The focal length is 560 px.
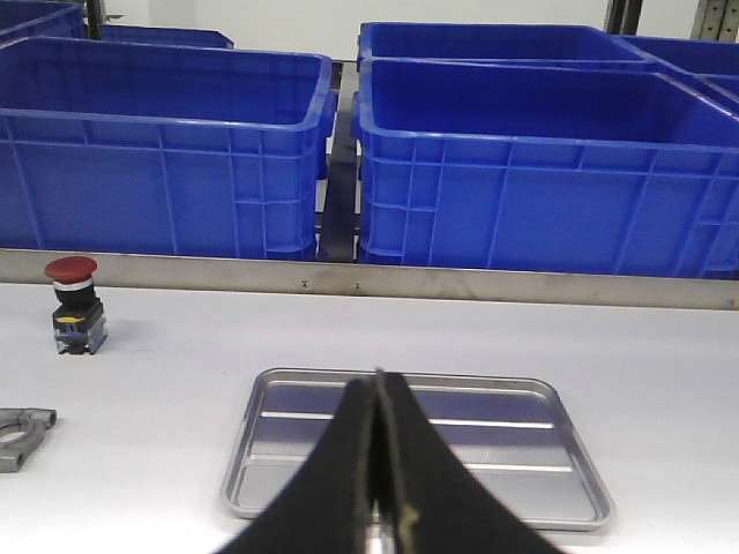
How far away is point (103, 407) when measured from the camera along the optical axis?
41.3 centimetres

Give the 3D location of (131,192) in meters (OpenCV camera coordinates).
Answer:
(-0.237, -0.071, 0.556)

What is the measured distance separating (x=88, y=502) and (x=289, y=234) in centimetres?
30.8

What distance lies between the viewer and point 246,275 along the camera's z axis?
23.16 inches

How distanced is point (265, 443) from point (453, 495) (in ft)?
1.094

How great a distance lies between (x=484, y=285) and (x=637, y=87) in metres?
0.386

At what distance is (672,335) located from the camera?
0.541m

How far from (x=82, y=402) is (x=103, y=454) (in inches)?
2.55

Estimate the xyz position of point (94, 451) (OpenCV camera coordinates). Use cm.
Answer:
(-18.3, 12.2, 37.3)

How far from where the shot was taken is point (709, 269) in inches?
23.01

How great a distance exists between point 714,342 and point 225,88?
0.651 m

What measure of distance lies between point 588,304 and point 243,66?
528mm

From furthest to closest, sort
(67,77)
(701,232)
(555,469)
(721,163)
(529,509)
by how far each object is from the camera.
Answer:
(67,77) > (701,232) > (721,163) > (555,469) > (529,509)

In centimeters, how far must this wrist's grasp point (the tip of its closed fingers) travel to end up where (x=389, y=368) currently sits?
36.1

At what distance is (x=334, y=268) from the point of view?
584mm

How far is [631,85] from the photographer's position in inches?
29.71

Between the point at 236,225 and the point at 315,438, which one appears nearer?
the point at 315,438

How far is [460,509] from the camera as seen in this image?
0.070 meters

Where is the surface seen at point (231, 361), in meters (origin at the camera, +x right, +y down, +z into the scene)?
(-0.120, 0.081, 0.476)

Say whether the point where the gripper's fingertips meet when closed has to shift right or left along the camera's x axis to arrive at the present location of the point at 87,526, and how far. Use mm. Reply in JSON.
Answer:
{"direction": "left", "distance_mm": 161}

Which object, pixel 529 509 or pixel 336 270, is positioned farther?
pixel 336 270

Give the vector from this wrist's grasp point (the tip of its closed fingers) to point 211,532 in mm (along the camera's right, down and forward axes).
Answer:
(-91, 118, 201)

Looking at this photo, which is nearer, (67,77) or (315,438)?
(315,438)

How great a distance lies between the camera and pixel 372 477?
0.086m

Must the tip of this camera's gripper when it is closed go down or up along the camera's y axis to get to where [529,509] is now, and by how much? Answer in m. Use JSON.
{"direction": "down", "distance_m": 0.114}

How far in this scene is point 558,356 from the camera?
1.635ft

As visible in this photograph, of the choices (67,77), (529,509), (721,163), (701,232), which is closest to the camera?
(529,509)
